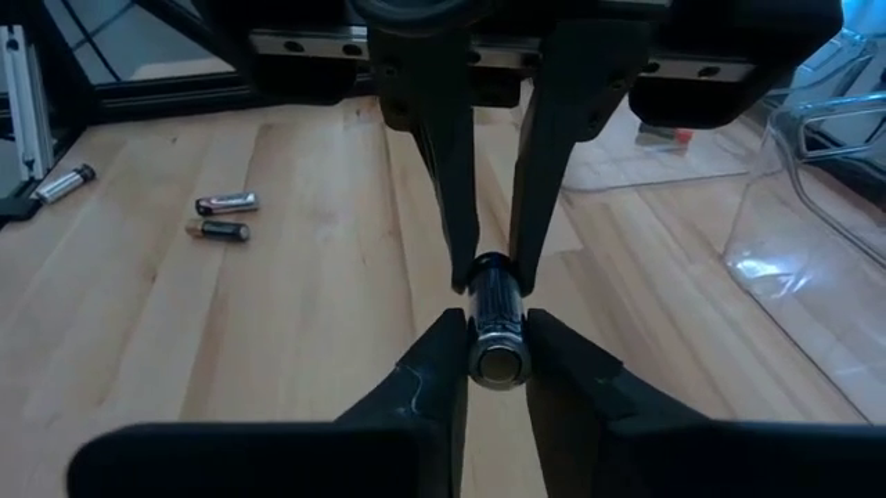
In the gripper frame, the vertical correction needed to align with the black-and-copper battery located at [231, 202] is 4 cm down.
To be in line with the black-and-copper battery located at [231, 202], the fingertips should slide 19 cm to the left.
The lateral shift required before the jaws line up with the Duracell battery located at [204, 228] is 21 cm to the left.
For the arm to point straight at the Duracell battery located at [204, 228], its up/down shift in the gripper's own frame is 5 cm down.
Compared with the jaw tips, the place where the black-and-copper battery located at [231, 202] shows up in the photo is higher.
